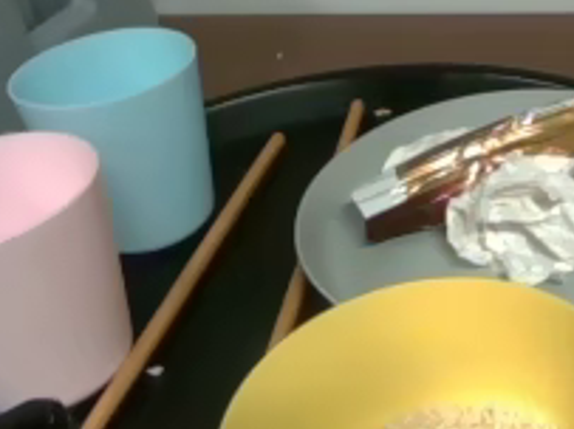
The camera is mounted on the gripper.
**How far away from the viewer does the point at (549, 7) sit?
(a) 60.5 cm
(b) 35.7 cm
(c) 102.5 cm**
(a)

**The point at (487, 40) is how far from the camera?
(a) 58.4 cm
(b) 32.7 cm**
(a)

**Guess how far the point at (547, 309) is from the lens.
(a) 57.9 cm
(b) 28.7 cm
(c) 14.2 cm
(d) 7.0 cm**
(b)

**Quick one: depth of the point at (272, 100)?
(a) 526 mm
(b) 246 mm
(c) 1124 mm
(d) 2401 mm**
(a)

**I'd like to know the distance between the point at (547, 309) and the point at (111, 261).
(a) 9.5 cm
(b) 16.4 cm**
(b)

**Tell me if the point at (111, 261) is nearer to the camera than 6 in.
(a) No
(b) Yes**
(a)

